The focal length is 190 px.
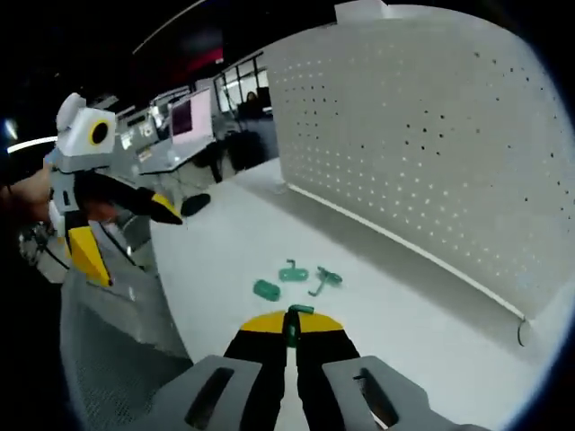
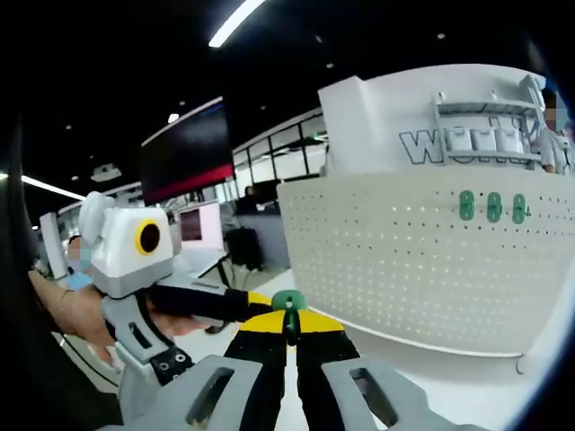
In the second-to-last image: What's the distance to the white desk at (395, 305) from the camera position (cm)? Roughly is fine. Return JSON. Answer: {"estimate_cm": 22}
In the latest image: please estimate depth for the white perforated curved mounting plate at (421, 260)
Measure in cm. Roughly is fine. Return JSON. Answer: {"estimate_cm": 27}
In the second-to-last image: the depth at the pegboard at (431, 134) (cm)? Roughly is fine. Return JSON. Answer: {"estimate_cm": 18}
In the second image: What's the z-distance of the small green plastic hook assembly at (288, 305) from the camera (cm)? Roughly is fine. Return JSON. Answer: {"estimate_cm": 12}
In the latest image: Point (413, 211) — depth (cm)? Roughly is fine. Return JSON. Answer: {"estimate_cm": 26}
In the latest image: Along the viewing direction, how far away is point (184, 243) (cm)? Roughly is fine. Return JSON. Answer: {"estimate_cm": 90}
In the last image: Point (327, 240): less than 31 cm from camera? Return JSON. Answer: {"estimate": false}
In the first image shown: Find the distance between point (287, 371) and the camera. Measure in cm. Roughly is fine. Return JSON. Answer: {"estimate_cm": 17}
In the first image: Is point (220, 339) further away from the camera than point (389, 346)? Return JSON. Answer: {"estimate": true}
